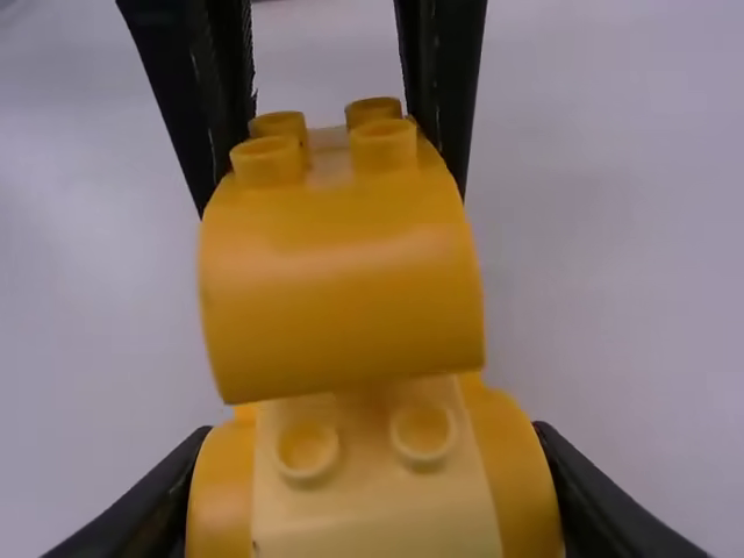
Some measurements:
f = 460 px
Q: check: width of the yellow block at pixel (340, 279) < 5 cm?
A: yes
